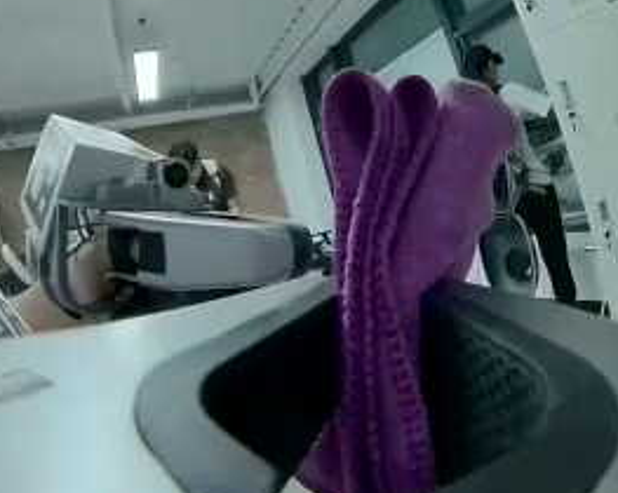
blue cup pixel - No blue cup visible.
the purple knitted cloth located at (400,179) depth estimate - 0.10 m.
